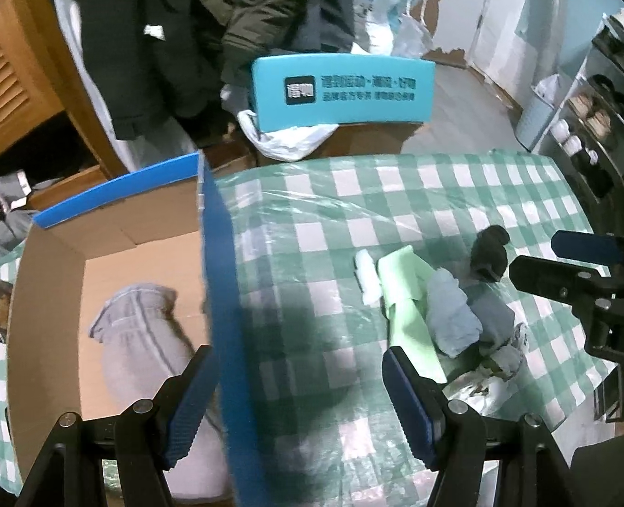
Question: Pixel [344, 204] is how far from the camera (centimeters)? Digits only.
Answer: 32.6

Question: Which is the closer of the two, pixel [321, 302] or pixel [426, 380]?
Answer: pixel [426, 380]

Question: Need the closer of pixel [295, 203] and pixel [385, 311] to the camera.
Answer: pixel [385, 311]

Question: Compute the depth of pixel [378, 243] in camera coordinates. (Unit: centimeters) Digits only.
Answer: 31.1

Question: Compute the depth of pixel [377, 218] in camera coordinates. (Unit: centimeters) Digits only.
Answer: 32.4

